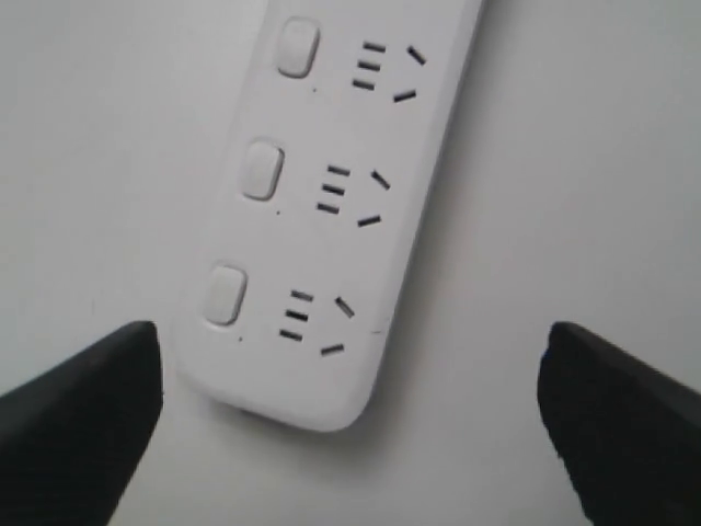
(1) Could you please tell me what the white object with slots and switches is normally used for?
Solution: Powering several electrical devices
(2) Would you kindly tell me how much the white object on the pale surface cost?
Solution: I can't tell its price from the photo
(3) So how far away from us is the spot at pixel (573, 310) in this picture? No need to be exact. Say it as you would aloud.
Solution: nineteen centimetres
(4) depth check: the spot at pixel (226, 197) beyond the spot at pixel (27, 103)?
Solution: no
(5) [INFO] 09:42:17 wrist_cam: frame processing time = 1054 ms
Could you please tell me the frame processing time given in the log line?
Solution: 1054 ms
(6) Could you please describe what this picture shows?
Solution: A white power strip with rocker switches and socket slots lies on a pale surface, with two dark gripper fingers at the lower left and right edges.
(7) Could you estimate how far the power strip at (319, 197) is from the camera? No need to be exact. Say it as you would aloud.
Solution: seventeen centimetres
(8) Estimate the camera's range to the spot at pixel (89, 397). No need to be exact. Say it as you would aloud.
Solution: eight centimetres
